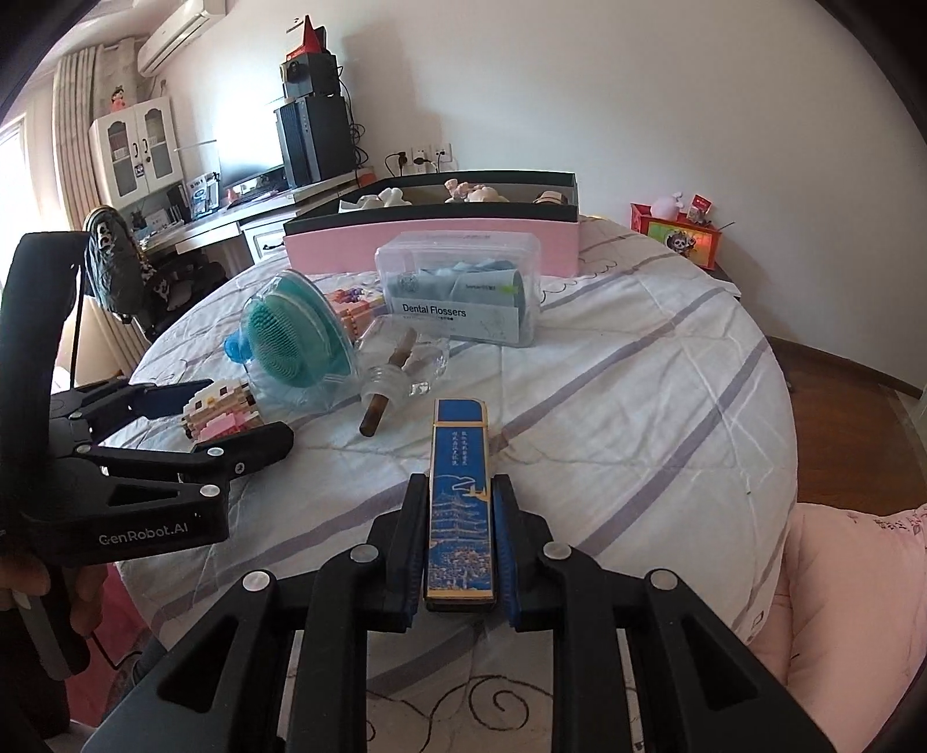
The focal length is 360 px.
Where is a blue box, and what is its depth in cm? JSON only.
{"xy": [458, 573], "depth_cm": 8.3}
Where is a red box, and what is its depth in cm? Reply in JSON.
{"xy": [693, 241], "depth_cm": 98.8}
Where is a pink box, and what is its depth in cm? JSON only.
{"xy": [333, 249], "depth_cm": 30.7}
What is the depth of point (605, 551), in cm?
10.2
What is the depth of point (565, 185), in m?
0.401
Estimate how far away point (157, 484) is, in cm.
8.7
